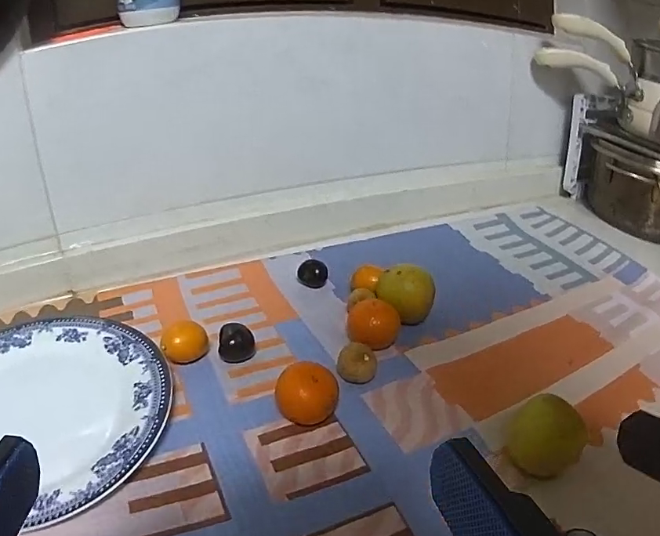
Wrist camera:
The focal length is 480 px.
The depth of the spot at 54,352 is 341mm.
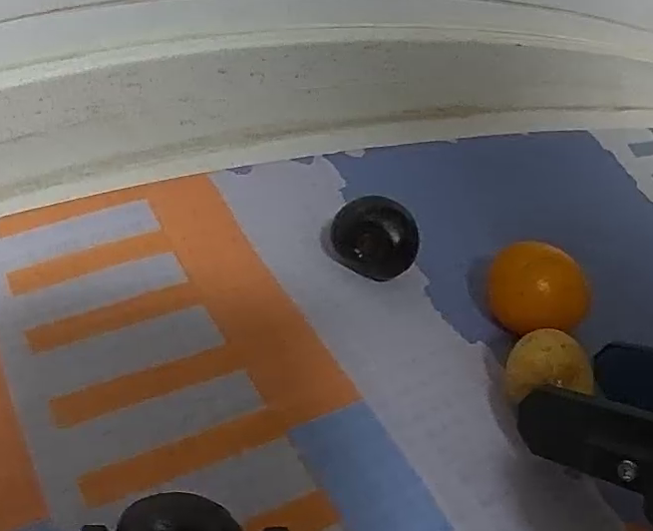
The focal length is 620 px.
The depth of the spot at 417,328 is 187mm.
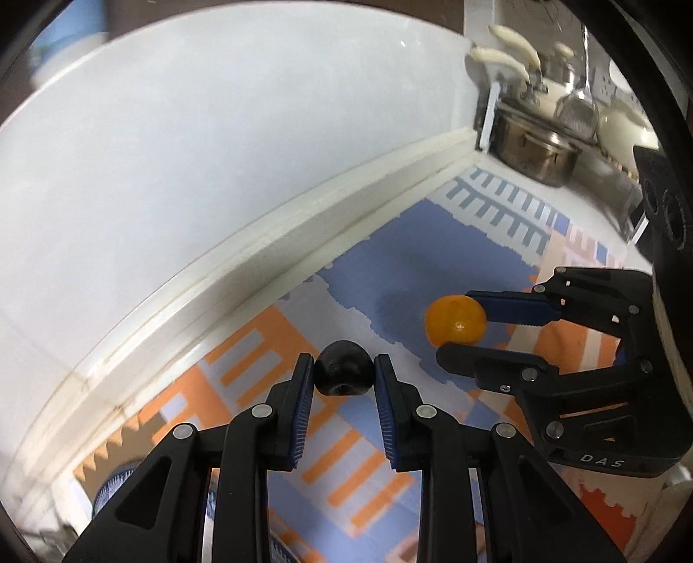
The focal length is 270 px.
The depth of the spot at 183,100 is 113mm.
